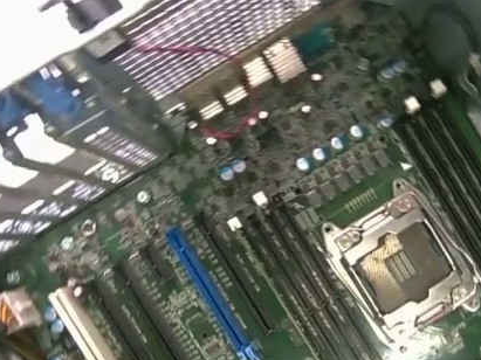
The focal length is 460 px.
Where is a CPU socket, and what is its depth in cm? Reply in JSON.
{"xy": [398, 258], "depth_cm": 30.6}
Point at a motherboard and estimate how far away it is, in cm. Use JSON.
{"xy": [330, 237], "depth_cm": 30.6}
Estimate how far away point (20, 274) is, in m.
0.301
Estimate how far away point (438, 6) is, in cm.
25.8
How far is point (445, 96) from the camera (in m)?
0.307
